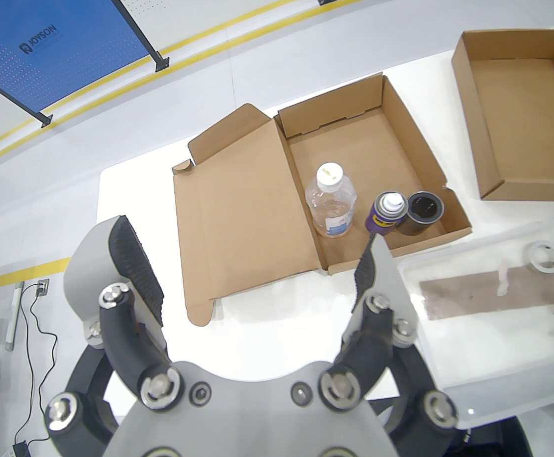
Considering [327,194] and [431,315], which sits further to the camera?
[431,315]

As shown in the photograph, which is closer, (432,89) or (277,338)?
(277,338)

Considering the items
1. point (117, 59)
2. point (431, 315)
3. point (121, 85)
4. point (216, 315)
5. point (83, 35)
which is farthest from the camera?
point (121, 85)

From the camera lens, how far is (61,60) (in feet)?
5.833

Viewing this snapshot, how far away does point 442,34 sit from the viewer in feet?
4.829

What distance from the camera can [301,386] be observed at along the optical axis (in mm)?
63

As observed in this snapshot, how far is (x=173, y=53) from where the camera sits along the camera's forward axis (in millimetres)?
2000

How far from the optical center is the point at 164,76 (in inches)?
76.87

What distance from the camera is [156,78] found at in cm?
197.2

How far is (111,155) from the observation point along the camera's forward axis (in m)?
1.792

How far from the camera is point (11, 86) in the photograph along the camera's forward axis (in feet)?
5.975

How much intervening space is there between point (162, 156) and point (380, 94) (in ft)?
1.691

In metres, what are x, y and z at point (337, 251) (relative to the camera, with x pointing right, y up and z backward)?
(0.108, -0.040, -0.433)

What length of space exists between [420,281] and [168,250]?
0.483 meters

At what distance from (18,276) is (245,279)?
2321mm

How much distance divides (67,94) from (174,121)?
1426mm

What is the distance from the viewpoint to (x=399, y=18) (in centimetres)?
158.5

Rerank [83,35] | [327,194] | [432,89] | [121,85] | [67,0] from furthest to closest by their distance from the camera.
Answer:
[121,85]
[83,35]
[67,0]
[432,89]
[327,194]

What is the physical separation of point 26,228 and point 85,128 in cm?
102.1

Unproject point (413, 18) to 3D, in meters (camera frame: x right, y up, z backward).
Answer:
(0.932, 1.425, -1.561)

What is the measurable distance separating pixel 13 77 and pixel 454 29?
3.516 metres

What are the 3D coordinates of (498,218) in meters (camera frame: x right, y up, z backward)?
(0.363, 0.016, -0.396)

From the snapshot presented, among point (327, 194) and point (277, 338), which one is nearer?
point (327, 194)
